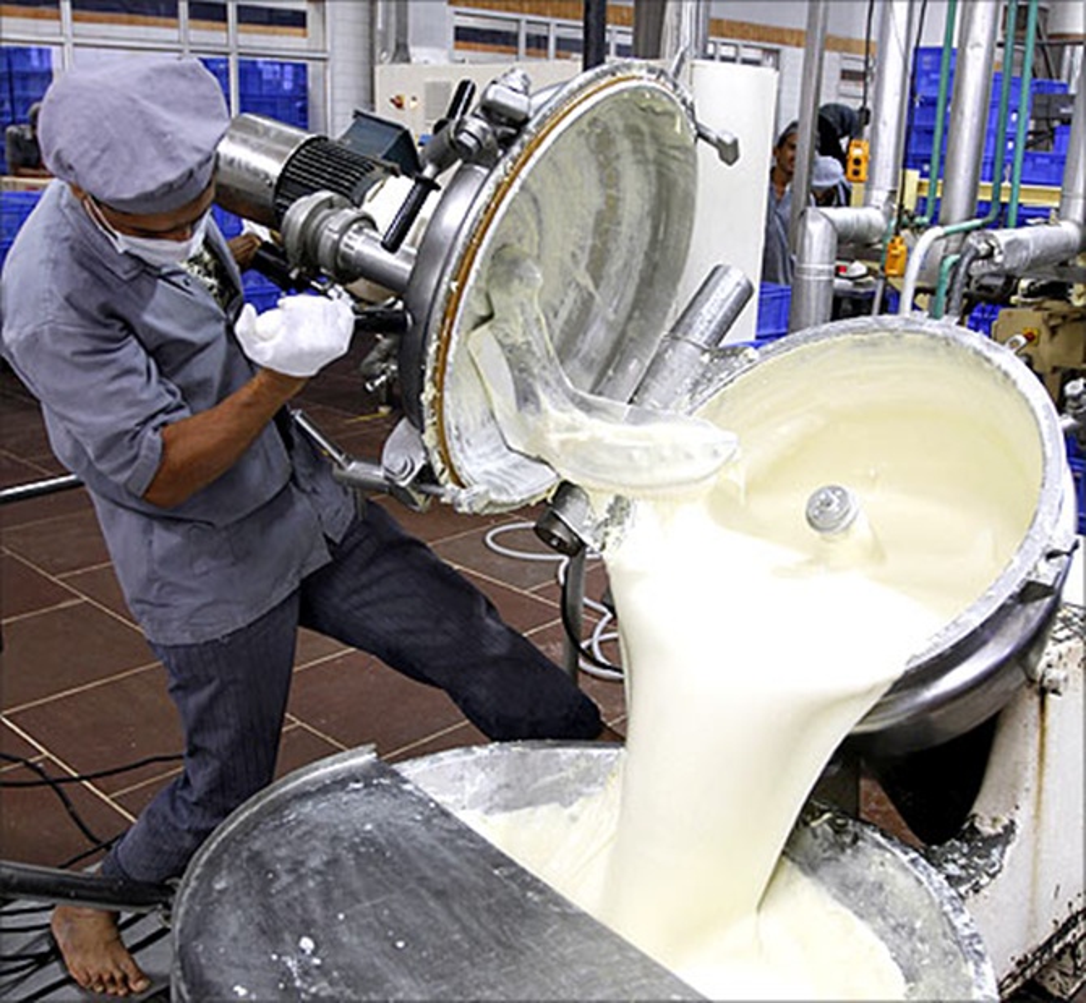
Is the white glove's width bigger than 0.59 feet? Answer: no
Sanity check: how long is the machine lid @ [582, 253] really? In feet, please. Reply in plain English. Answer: I'd guess 2 feet.
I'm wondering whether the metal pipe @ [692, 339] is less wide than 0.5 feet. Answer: yes
